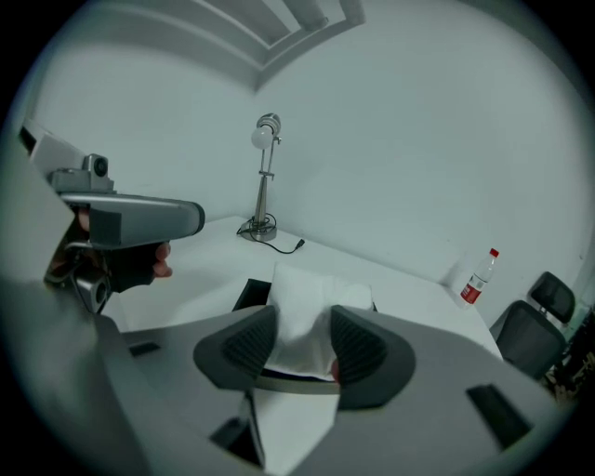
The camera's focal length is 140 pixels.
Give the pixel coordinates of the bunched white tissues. (307, 296)
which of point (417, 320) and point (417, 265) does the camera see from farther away point (417, 265)
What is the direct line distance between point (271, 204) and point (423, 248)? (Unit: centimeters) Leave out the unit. 67.3
